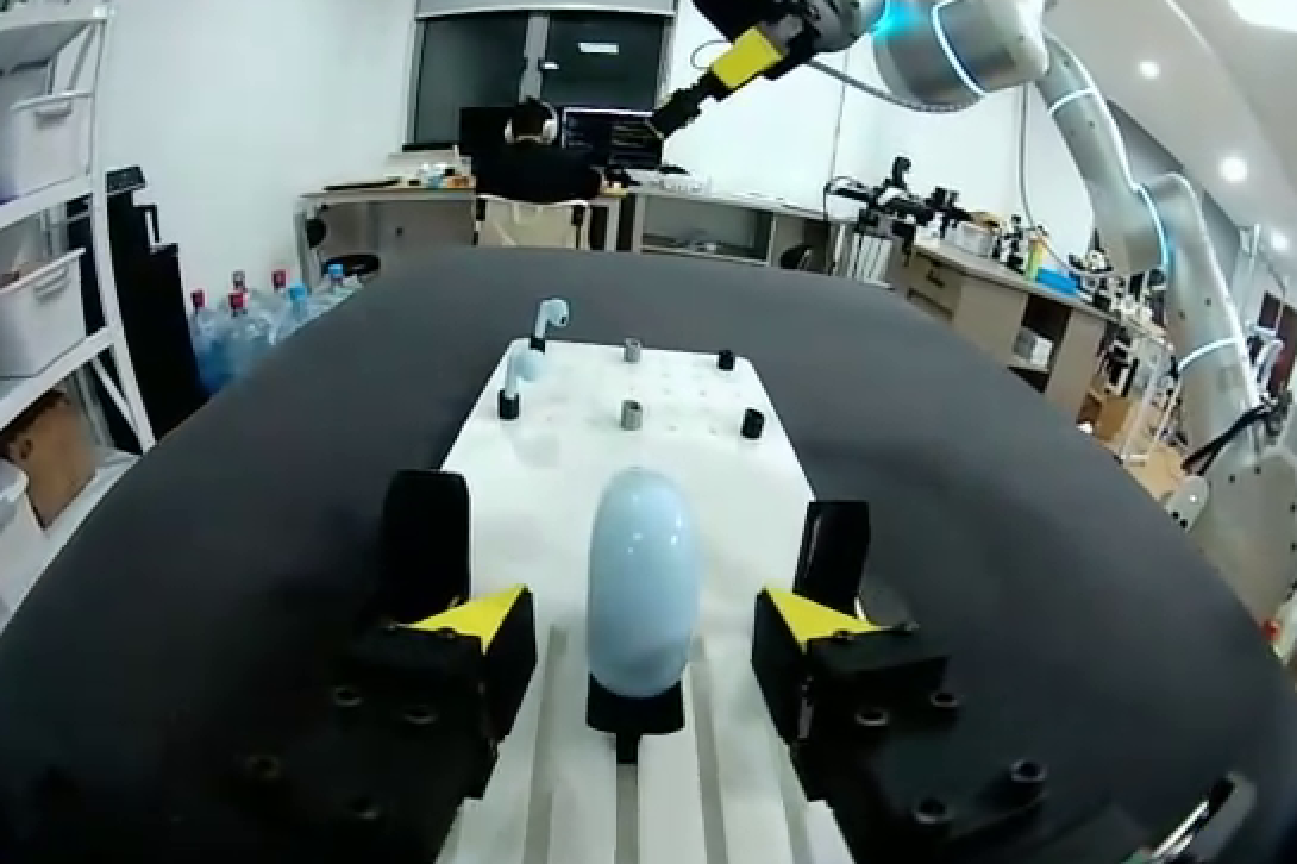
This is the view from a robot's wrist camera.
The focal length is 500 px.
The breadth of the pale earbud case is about 1 inch.
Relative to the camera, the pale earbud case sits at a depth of 4 inches.
